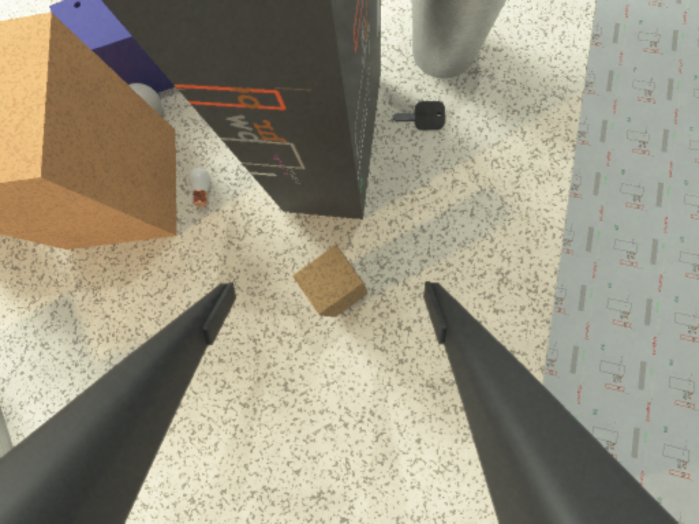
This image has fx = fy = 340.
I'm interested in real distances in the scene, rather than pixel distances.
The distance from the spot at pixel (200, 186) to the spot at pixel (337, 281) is 18 cm.
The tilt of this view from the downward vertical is 11 degrees.
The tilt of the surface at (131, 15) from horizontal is 90 degrees.
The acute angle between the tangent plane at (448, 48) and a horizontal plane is 83 degrees.
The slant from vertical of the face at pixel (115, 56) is 0 degrees.
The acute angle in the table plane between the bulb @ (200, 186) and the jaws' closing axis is 85 degrees.
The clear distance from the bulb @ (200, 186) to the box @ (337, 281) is 13 cm.
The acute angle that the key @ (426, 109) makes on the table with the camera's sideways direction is 1 degree.
